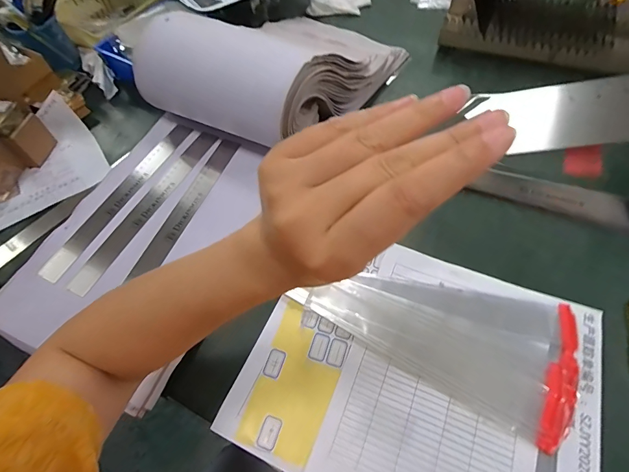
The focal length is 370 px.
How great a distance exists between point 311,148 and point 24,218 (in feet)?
1.944

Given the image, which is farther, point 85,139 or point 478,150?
point 85,139

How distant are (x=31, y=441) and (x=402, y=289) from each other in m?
0.369

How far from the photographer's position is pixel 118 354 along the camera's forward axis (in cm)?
27.1

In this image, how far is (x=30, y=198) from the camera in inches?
22.88

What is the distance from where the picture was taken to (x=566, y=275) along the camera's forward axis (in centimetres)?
45.8

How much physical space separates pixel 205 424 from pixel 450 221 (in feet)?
3.314

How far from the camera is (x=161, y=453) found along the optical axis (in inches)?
42.26

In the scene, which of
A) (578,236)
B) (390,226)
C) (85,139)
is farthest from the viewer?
(85,139)

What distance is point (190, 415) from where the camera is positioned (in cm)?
110.0

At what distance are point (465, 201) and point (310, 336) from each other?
29.4 cm

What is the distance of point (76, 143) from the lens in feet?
2.017

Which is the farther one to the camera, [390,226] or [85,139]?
[85,139]

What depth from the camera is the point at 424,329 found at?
0.429 meters

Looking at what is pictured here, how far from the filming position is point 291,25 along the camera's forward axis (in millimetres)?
727

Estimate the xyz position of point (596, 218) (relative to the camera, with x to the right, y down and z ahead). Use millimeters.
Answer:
(371, -23, 485)

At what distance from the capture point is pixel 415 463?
0.366 metres

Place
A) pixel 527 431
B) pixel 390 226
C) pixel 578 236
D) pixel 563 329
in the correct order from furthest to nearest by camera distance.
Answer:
1. pixel 578 236
2. pixel 563 329
3. pixel 527 431
4. pixel 390 226

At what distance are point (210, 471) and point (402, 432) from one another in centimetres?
29.9

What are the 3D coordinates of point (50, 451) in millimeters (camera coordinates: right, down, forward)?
(-162, 132, 226)

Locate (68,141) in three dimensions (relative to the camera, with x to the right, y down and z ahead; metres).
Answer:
(-0.417, -0.160, 0.624)

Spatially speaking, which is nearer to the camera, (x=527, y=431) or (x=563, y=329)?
(x=527, y=431)

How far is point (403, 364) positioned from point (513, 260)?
206mm
